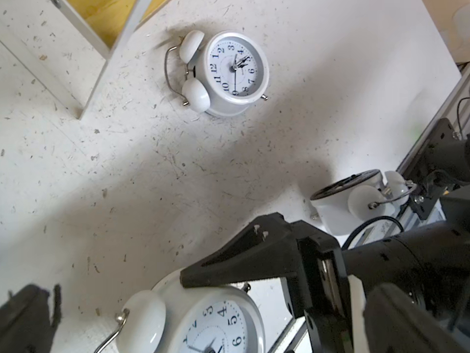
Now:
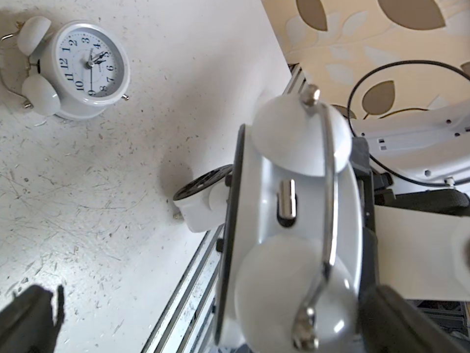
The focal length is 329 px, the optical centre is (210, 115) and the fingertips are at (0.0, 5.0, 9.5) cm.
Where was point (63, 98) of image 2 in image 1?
[212, 98]
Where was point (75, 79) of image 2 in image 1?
[222, 81]
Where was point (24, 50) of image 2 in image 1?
[184, 59]
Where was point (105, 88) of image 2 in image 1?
[247, 88]
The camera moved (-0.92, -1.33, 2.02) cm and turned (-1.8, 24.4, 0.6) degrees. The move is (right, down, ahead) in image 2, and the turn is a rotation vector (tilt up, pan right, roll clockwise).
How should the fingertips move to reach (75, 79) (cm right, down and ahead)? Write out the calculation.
Same point in image 1: (222, 81)
Lens distortion: small
Corrected for the turn = (222, 81) rotated by (1.8, -24.4, -0.6) degrees = (74, 68)
Parallax in y = 68 - 79 = -11 px
Pixels from centre = 68 - 115 = -47 px
Depth = (focal length · move down - pixels from centre · move ahead) / parallax = (329 · (-1.33) - (-47) · 2.02) / (-11) = (-437.57 - (-94.94)) / (-11) = -342.63 / (-11) = 31.1 cm
Right of the camera ≈ -12.8 cm
Down from the camera ≈ -3.1 cm
Offset = (right, down, depth) - fingertips = (-12.8, -3.1, 31.1) - (0.0, 5.0, 9.5) = (-12.8, -8.1, 21.6) cm
Between the fingers? no
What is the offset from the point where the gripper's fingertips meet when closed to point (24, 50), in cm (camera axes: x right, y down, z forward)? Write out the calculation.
Same point in image 1: (184, 59)
Lens distortion: small
Corrected for the turn = (184, 59) rotated by (1.8, -24.4, -0.6) degrees = (27, 41)
Parallax in y = 41 - 50 = -9 px, too small to triangulate
Estimated depth ≈ 28.5 cm
Right of the camera ≈ -16.1 cm
Down from the camera ≈ -5.2 cm
Offset = (right, down, depth) - fingertips = (-16.1, -5.2, 28.5) - (0.0, 5.0, 9.5) = (-16.1, -10.2, 19.0) cm
Between the fingers? no
